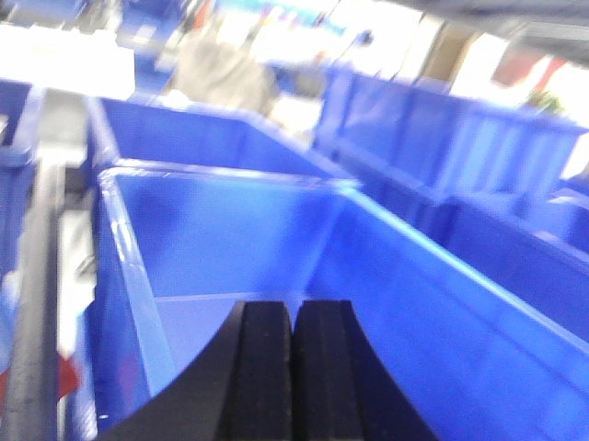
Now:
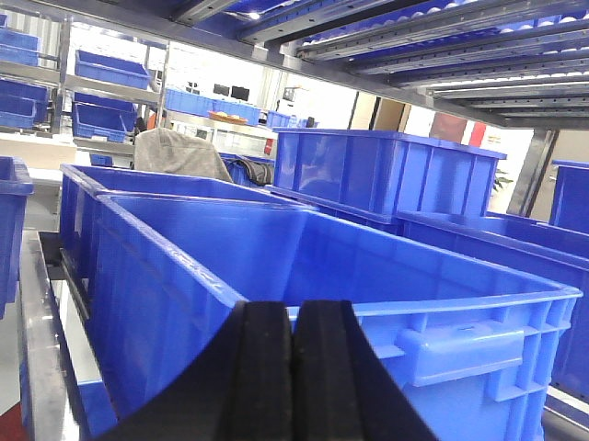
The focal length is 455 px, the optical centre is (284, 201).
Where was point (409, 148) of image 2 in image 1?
[482, 121]
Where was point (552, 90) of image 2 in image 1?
out of view
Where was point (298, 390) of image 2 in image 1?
on the gripper
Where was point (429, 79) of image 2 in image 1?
[517, 16]
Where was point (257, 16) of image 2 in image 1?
out of view
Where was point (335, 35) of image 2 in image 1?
out of view
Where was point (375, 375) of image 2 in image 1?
on the gripper
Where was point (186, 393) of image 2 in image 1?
on the gripper
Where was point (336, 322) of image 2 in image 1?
on the gripper
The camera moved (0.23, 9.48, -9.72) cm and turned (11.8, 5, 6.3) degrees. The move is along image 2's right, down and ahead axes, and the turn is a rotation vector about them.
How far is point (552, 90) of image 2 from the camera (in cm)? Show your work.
In image 1: out of view, so can't triangulate
Estimated depth ≈ 118.4 cm
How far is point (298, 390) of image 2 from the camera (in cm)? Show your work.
In image 1: it moves with the camera, so can't triangulate
Estimated depth ≈ 8.5 cm
